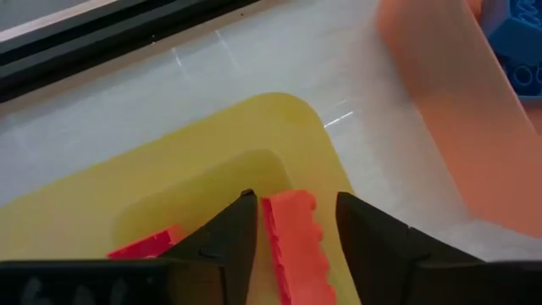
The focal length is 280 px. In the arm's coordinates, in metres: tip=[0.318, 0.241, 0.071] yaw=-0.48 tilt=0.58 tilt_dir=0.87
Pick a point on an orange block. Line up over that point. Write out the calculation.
Orange block: at (291, 246)
Going straight down, the gripper lands at: (291, 204)
Offset right in the image: about 0.000 m
Offset up in the image: about -0.018 m
Image right, in the arm's axes = (cos(yaw), sin(yaw)) = (cos(-0.48), sin(-0.48)) = (0.887, -0.462)
Image up, in the arm's axes = (-sin(yaw), cos(yaw)) = (0.462, 0.887)
Move = offset right * image right + offset up * image up = 0.000 * (0.887, -0.462) + (-0.018) * (0.462, 0.887) = (-0.008, -0.016) m
New position = tip + move = (0.318, 0.241) + (-0.008, -0.016) = (0.310, 0.225) m
Distance to move = sqrt((-0.008)^2 + (-0.016)^2) = 0.018 m
Lined up before moving (within 0.02 m)? 0.018 < 0.02, so yes
